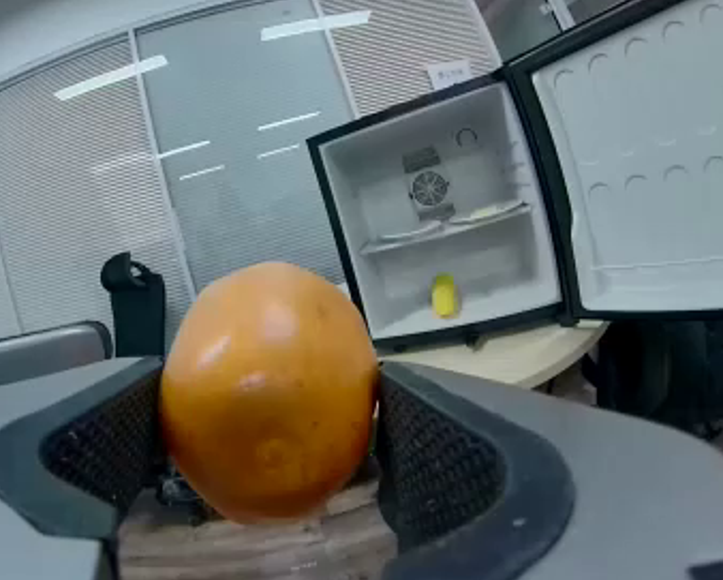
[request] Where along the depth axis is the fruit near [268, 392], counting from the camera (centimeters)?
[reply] Somewhere near 7.6 centimeters.
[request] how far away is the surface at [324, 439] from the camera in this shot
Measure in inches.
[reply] It's roughly 3.3 inches from the lens.
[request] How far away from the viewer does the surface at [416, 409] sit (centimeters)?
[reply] Depth: 8.3 centimeters.
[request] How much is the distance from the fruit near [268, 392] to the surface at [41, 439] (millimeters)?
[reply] That's roughly 48 millimeters.
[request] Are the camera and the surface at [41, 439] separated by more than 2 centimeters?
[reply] yes
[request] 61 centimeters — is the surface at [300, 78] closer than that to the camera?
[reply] no
